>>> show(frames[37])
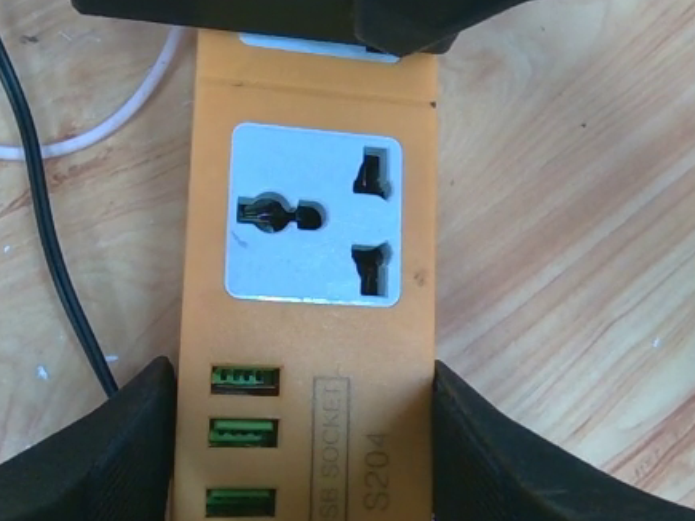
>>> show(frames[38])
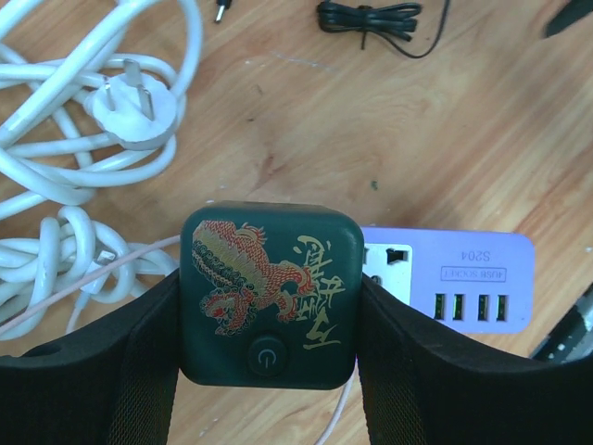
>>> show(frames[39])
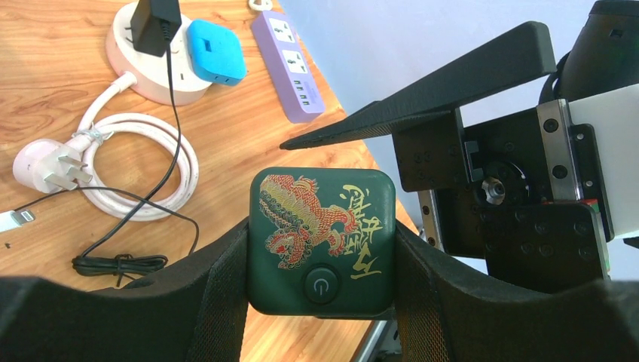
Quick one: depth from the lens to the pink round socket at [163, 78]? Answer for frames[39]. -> 0.303 m
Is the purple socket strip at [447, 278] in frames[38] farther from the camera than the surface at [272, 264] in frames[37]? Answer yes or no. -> yes
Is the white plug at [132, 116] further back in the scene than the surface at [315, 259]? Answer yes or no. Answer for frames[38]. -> yes
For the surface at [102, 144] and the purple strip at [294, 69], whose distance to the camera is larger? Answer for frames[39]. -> the purple strip at [294, 69]
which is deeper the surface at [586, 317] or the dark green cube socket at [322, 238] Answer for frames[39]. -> the dark green cube socket at [322, 238]
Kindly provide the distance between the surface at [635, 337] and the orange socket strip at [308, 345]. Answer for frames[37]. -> 0.099 m
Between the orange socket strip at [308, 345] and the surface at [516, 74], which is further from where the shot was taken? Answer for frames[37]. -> the surface at [516, 74]
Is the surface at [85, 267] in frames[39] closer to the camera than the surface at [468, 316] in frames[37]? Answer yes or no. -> no
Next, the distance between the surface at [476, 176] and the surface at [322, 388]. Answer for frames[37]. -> 0.077 m
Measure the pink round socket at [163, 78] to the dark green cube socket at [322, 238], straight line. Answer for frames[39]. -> 0.267 m
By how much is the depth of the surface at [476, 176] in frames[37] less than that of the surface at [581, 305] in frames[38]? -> 0.108 m
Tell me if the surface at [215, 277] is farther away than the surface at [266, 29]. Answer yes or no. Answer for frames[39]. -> no
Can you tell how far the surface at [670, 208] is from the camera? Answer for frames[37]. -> 0.191 m
